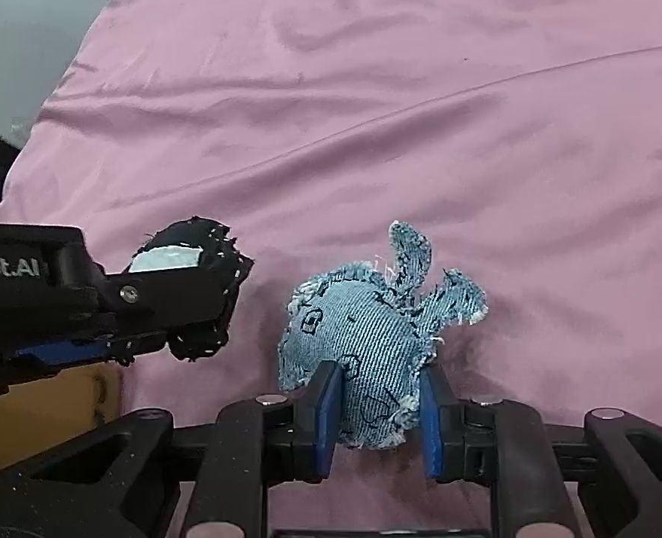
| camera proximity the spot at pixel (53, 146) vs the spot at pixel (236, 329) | the spot at pixel (236, 329) |
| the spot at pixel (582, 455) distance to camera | 3.3 inches |
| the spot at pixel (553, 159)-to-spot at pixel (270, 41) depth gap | 5.1 inches |
